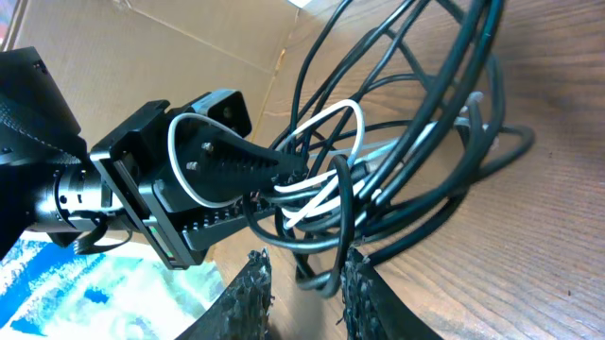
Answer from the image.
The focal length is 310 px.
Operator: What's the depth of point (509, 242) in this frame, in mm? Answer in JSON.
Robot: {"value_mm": 242}
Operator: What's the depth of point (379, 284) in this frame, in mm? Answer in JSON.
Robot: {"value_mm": 70}
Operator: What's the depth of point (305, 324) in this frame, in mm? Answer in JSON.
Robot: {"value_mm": 437}
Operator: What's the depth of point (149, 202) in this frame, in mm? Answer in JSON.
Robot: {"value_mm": 165}
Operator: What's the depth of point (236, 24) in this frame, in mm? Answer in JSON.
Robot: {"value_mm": 859}
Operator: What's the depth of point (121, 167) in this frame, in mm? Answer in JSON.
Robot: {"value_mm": 161}
